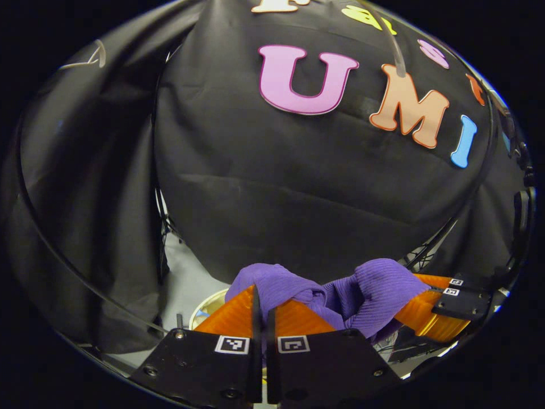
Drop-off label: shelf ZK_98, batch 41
Q: Depth to the point at 269,247, please. Answer in meters. Format: JSON
A: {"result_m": 0.751}
Q: Please tell me the depth of the point at 342,82 as seen from the camera. Answer in meters. Format: JSON
A: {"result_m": 0.390}
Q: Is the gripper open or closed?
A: The near gripper looks closed or nearly closed.
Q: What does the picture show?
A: It shows orange-fingered grippers at a purple ribbed cloth, in front of black fabric decorated with colourful letters.
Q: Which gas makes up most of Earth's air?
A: Nitrogen
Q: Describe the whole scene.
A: A wide-angle view shows a gripper with orange fingers at the bottom, next to a bunched purple ribbed cloth. Another orange-fingered gripper is at the right, touching the cloth. Behind them hangs black fabric with colourful letters on it.
Q: does the point at 153,158 exceed 1 m in distance from the camera
Format: JSON
A: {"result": false}
Q: The point at 327,203 and the purple ribbed garment at 373,293: which of them is farther from the lens? Format: JSON
A: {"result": "point at 327,203"}
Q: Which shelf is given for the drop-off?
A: Shelf ZK_98
